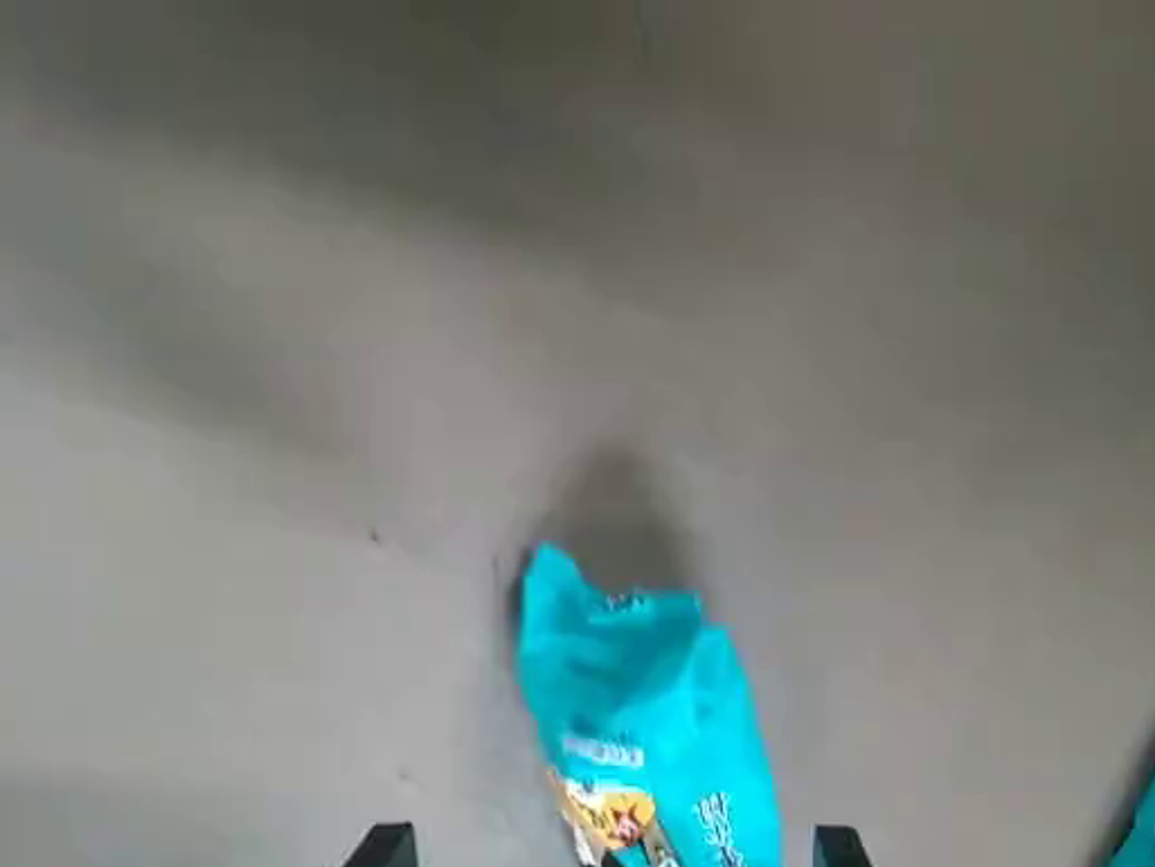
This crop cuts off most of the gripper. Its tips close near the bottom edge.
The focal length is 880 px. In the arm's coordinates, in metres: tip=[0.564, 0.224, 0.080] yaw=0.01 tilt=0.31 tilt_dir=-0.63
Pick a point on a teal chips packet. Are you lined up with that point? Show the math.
Teal chips packet: at (654, 818)
Going straight down, the gripper lands at: (591, 764)
Error right in the image ≈ 0.013 m
Error up in the image ≈ -0.016 m
Image right, in the arm's axes = (cos(yaw), sin(yaw)) = (cos(0.01), sin(0.01)) = (1.000, 0.010)
Image up, in the arm's axes = (-sin(yaw), cos(yaw)) = (-0.010, 1.000)
Move = error right * image right + error up * image up = 0.013 * (1.000, 0.010) + (-0.016) * (-0.010, 1.000) = (0.013, -0.016) m
New position = tip + move = (0.564, 0.224) + (0.013, -0.016) = (0.577, 0.208) m
Length of the move = sqrt(0.013^2 + (-0.016)^2) = 0.021 m
Lined up (within 0.02 m)? 0.021 >= 0.02, so no
